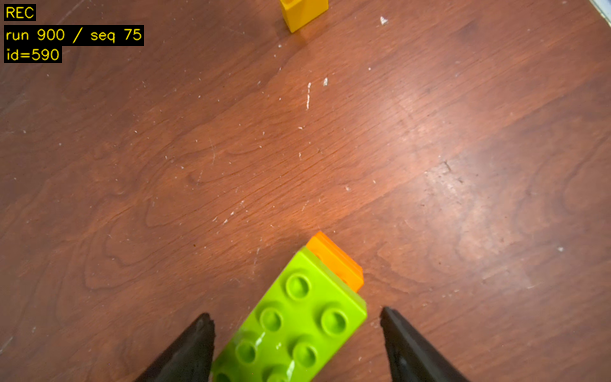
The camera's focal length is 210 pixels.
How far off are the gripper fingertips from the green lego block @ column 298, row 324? 1.8 cm
